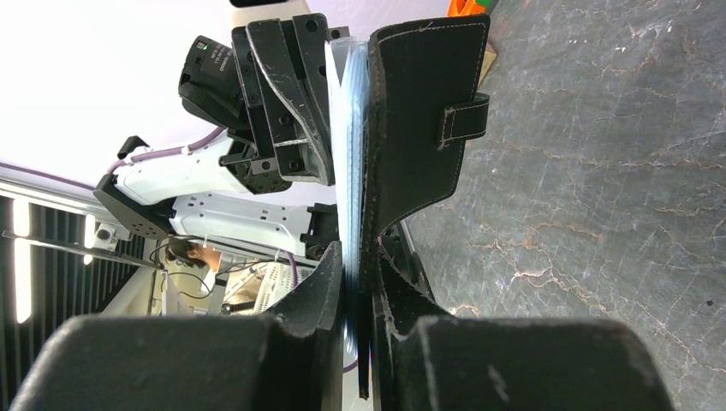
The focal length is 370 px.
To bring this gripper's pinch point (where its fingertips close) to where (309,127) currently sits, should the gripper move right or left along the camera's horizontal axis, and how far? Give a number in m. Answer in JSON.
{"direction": "left", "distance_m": 0.026}

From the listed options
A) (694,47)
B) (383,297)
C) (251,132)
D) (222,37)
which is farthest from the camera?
(222,37)

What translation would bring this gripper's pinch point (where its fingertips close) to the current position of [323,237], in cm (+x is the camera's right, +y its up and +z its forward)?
(-5.2, -2.7, 37.4)

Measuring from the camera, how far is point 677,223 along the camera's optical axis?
188 mm

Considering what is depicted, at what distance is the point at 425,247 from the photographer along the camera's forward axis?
0.501 metres

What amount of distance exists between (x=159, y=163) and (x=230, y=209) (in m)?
0.120

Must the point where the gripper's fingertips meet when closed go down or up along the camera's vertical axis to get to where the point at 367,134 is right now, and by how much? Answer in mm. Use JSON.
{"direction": "up", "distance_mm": 34}

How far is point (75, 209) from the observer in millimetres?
807

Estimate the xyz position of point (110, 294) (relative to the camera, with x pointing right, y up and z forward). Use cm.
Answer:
(-264.3, -92.2, 387.3)

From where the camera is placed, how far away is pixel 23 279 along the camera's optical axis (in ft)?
8.699

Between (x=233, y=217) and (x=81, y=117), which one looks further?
(x=81, y=117)

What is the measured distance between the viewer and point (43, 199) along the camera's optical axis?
2.596ft

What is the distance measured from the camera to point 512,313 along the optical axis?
0.292 metres

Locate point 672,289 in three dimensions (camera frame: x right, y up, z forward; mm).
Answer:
(155, -41, 182)

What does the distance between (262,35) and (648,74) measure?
0.790 ft

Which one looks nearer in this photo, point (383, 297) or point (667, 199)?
point (383, 297)

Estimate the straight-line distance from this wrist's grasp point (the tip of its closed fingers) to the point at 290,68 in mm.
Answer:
130

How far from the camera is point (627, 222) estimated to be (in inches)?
8.49

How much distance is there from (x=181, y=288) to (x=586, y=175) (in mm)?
883

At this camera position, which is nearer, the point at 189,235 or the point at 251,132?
the point at 251,132

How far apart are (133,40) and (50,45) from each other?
14.5 centimetres

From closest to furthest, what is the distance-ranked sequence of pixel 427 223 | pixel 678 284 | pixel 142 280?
1. pixel 678 284
2. pixel 427 223
3. pixel 142 280

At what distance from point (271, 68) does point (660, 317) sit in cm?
24.9

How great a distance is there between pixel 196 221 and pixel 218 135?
15.7 centimetres

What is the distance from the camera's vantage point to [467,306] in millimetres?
360

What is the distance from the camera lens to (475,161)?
0.425 m

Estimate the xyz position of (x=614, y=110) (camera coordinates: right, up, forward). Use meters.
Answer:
(0.171, 0.065, 0.248)
